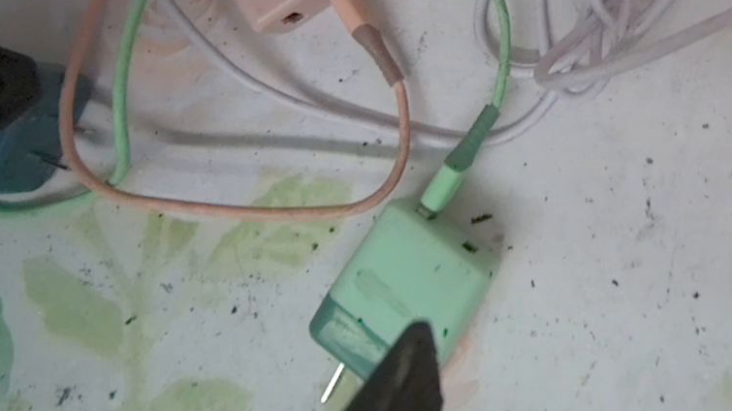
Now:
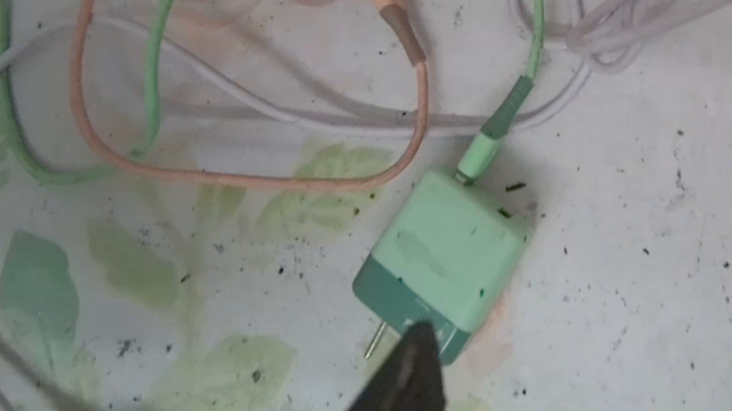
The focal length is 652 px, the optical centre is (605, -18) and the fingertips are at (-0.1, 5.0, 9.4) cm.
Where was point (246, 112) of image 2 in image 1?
[198, 142]
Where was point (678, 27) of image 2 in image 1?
[650, 59]
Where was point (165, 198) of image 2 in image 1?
[109, 235]
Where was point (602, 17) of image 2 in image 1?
[571, 46]
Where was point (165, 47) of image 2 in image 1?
[111, 73]
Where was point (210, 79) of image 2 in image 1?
[159, 109]
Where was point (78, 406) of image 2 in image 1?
out of view
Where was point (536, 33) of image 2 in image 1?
[502, 60]
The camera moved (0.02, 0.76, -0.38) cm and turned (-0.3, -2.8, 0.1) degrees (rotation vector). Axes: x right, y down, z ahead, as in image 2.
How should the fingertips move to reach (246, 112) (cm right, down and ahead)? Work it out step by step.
Same point in image 1: (198, 142)
Lens distortion: small, but non-square pixels can throw off triangulation
Depth ~ 25.1 cm
Right of the camera ~ -13.8 cm
Down from the camera ~ 4.6 cm
Offset = (right, down, depth) - fingertips = (-13.8, 4.6, 25.1) - (-0.1, 5.0, 9.4) = (-13.7, -0.4, 15.7) cm
Between the fingers? no
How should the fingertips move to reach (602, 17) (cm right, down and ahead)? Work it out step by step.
Same point in image 1: (571, 46)
Lens distortion: small, but non-square pixels can throw off triangulation
Depth ~ 22.8 cm
Right of the camera = (x - centre x) * depth / focal length = (602 - 605) * 22.8 / 652 = -0.1 cm
Down from the camera = (y - centre y) * depth / focal length = (17 - (-18)) * 22.8 / 652 = 1.2 cm
Offset = (right, down, depth) - fingertips = (-0.1, 1.2, 22.8) - (-0.1, 5.0, 9.4) = (0.0, -3.8, 13.4) cm
Between the fingers? no
